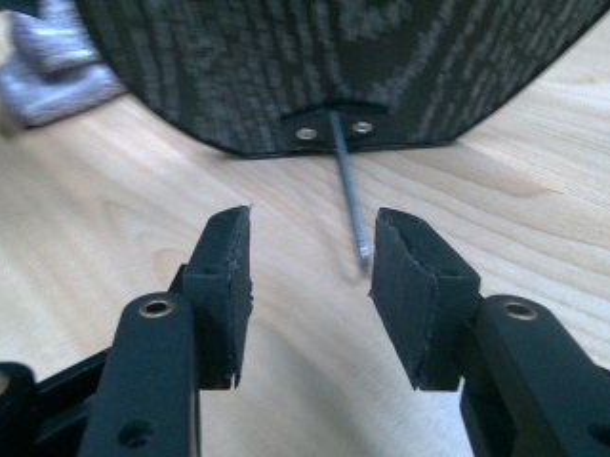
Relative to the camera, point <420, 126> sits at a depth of 18.7 cm.
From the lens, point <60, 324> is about 14.9 cm away.
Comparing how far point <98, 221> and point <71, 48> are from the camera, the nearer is point <98, 221>.
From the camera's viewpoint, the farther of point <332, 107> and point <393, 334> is point <332, 107>.
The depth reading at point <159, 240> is 17.4 cm.
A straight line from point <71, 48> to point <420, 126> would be 20.0 cm long.
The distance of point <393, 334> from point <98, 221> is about 14.8 cm.
